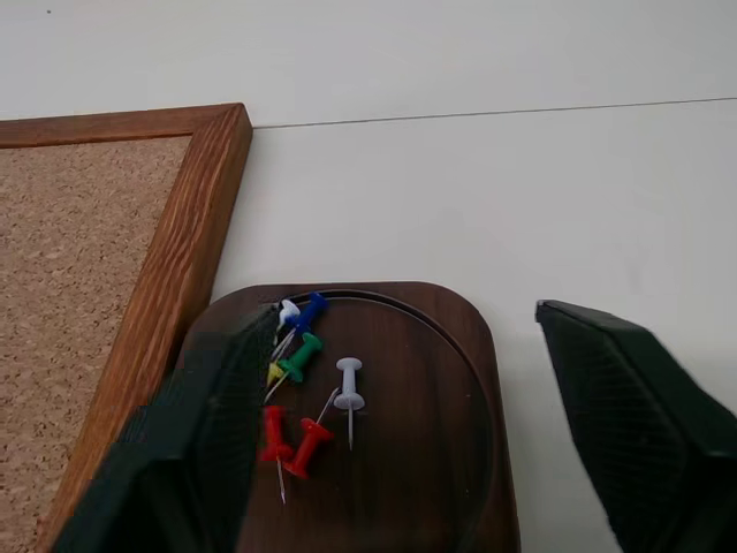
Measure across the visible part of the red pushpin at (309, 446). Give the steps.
Physical size ≈ 2.2 cm
Endpoints: (299, 476), (328, 399)
Size in pixels = √((328 - 299)² + (476 - 399)²) = 82 px
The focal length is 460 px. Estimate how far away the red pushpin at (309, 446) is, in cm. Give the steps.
Distance = focal length · physical size / size in pixels = 460 · 2.2 / 82 = 12.3 cm
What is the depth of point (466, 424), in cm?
12.1
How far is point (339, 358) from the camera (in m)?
0.14
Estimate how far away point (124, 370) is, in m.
0.13
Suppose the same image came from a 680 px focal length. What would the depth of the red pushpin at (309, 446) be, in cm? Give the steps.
Distance = focal length · physical size / size in pixels = 680 · 2.2 / 82 = 18.2 cm
